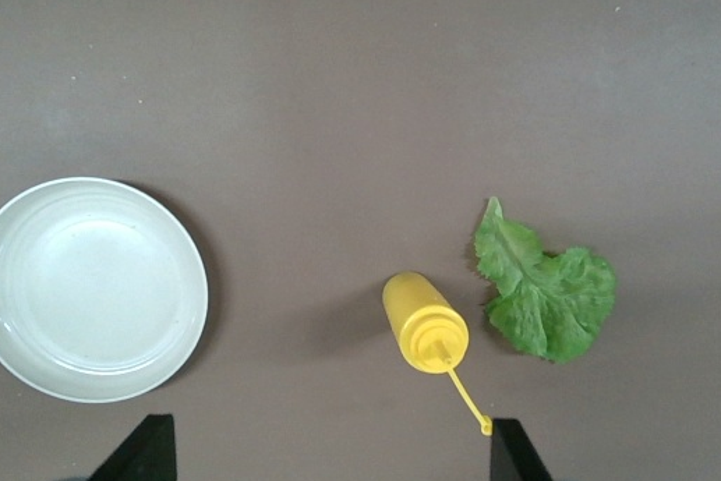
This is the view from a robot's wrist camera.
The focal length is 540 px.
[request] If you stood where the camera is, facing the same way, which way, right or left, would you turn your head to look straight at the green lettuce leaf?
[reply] right
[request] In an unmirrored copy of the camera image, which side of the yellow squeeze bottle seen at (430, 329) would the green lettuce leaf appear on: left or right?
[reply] right
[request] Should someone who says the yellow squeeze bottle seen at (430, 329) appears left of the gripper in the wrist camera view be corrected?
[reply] yes
